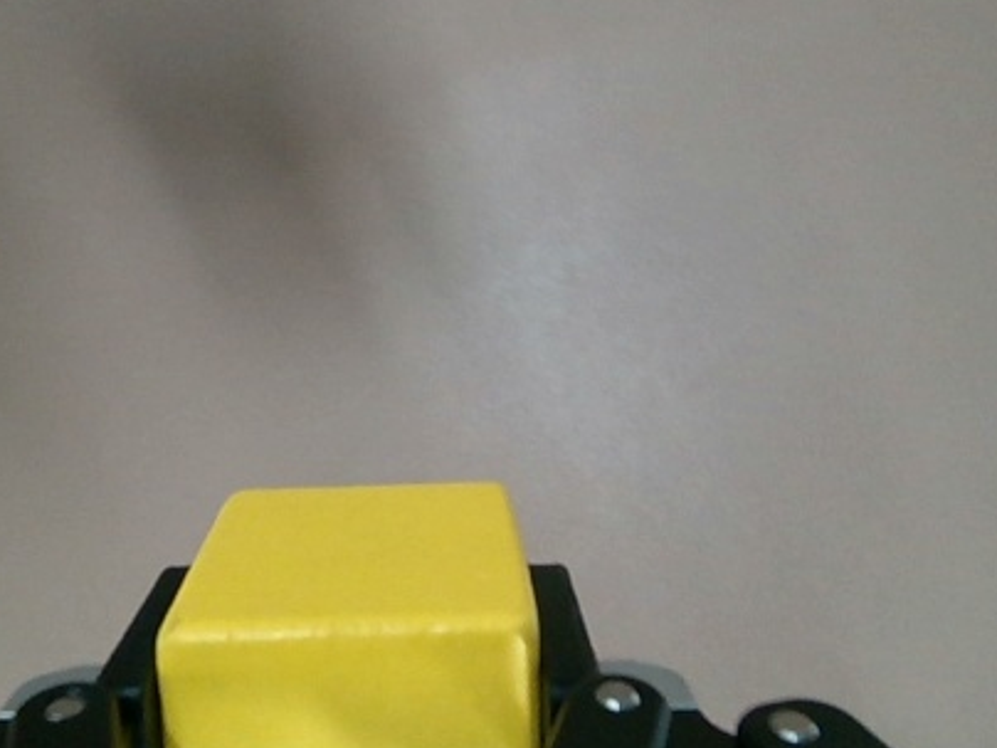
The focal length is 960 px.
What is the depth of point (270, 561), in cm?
13.6
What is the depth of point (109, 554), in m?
0.416
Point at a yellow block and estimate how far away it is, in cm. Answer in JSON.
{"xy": [349, 640], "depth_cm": 11.7}
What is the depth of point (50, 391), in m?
0.408
